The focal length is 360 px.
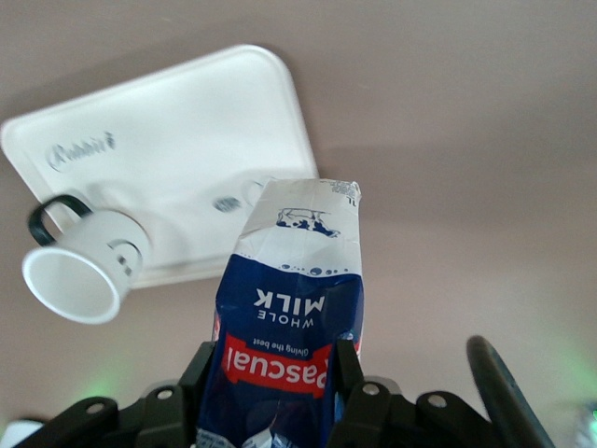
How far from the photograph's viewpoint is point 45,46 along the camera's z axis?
32.1 centimetres

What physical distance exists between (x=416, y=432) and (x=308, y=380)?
39mm

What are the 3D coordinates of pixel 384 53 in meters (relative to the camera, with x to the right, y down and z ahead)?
(0.069, -0.140, 0.293)

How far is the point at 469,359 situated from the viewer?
11.2 cm

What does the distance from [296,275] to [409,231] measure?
0.248 meters

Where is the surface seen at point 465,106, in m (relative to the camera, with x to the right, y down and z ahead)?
(0.141, -0.102, 0.308)

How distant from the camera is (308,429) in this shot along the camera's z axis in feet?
0.392

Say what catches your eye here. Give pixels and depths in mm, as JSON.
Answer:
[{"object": "milk", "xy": [294, 299], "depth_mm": 150}, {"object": "tray", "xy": [187, 140], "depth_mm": 348}]

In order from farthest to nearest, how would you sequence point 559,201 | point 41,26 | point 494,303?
point 494,303, point 559,201, point 41,26

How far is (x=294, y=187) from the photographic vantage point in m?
0.253

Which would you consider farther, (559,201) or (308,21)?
(559,201)

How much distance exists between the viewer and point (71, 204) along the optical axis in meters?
0.377

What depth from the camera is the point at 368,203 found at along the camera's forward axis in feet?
1.207

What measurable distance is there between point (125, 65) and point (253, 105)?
12.1 cm

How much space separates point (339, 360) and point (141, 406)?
6.9 centimetres

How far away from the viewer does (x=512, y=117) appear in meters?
0.308

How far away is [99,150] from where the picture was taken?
0.365 metres

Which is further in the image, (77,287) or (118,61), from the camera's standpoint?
(77,287)
